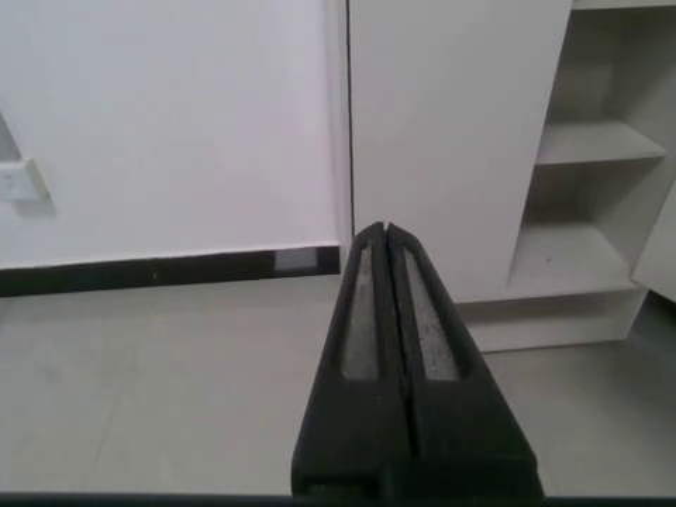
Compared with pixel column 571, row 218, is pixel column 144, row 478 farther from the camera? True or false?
false
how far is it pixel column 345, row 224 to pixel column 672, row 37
58.6 cm
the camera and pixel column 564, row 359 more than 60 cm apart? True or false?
true
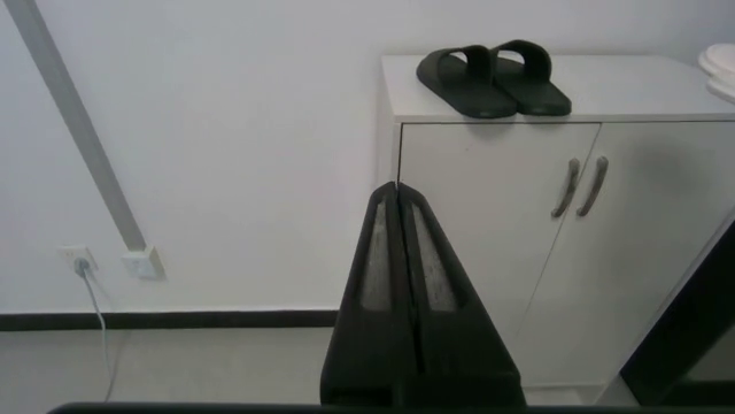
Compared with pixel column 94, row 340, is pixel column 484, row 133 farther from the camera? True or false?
false
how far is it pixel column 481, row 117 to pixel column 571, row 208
23.9 cm
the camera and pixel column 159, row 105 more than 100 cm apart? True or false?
false
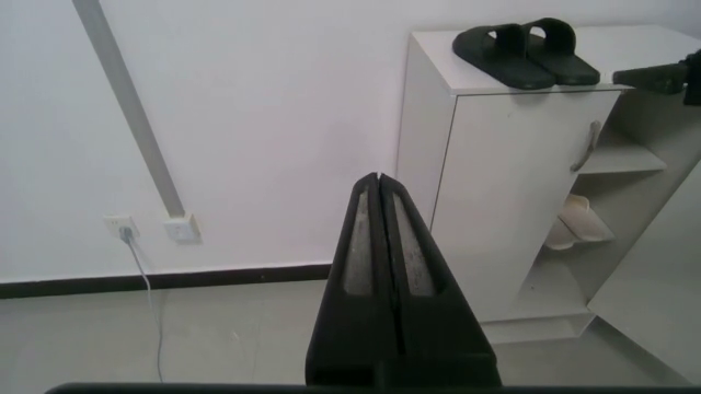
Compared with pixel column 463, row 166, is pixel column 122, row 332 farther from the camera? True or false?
true
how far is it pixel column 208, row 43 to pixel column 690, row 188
100.3 cm
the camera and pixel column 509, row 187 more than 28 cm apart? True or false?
true
